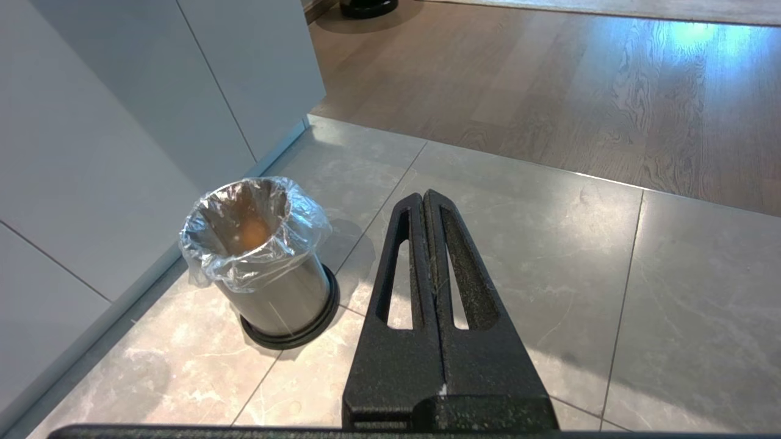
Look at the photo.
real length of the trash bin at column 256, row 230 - 35.9 centimetres.
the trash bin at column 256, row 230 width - 22.8 centimetres.
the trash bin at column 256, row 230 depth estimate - 77.7 centimetres.
